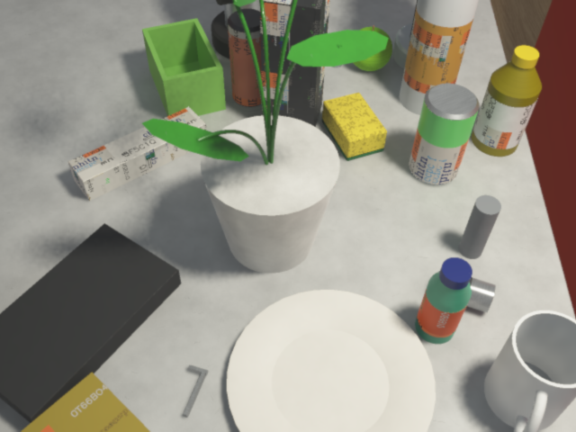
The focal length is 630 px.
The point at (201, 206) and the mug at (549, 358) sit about 440 mm from each other.
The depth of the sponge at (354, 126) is 847 mm.
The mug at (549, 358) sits 644 mm from the camera.
